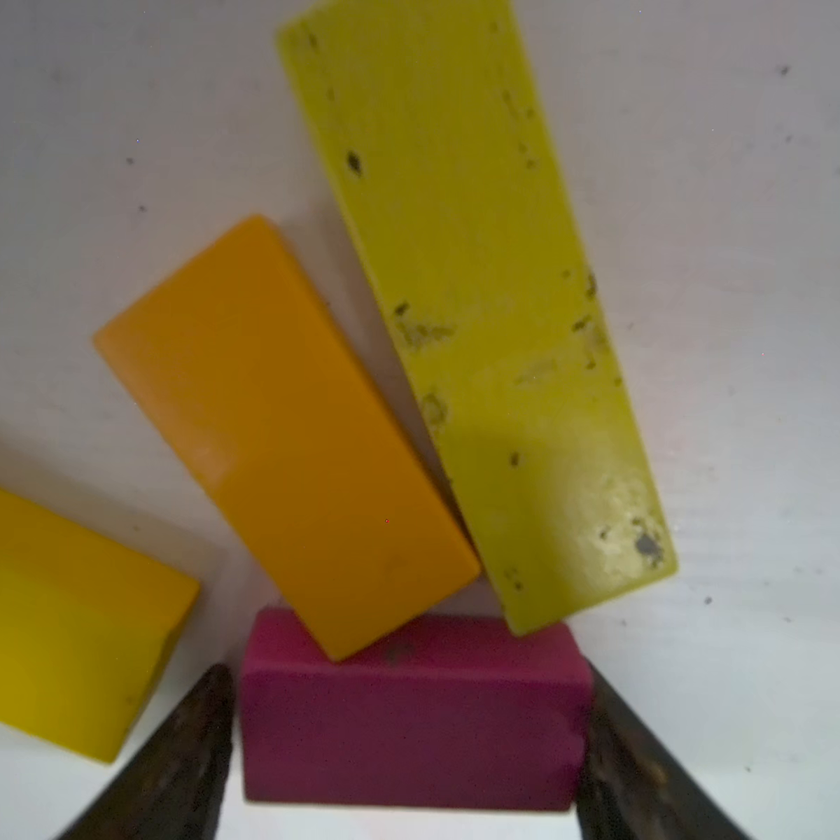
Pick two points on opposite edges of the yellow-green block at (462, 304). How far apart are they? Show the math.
Real size ≈ 2.8 cm
Endpoints: (391, 332), (585, 257)
Size in the image = √((585 - 391)² + (332 - 257)²) = 208 px
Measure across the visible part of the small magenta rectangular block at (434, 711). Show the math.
Real size ≈ 5.9 cm
Endpoints: (240, 704), (587, 718)
Size in the image = √((587 - 240)² + (718 - 704)²) = 347 px
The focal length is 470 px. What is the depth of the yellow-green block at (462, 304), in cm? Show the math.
Depth = focal length · real size / size in the image = 470 · 2.8 / 208 = 6.3 cm
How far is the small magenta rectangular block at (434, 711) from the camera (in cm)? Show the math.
Depth = focal length · real size / size in the image = 470 · 5.9 / 347 = 8.0 cm
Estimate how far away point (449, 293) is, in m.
0.07
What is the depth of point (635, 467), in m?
0.07
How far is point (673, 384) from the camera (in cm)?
8.1
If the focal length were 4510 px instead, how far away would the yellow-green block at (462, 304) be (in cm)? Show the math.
Depth = focal length · real size / size in the image = 4510 · 2.8 / 208 = 60.7 cm
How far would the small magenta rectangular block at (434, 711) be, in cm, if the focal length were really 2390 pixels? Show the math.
Depth = focal length · real size / size in the image = 2390 · 5.9 / 347 = 40.6 cm
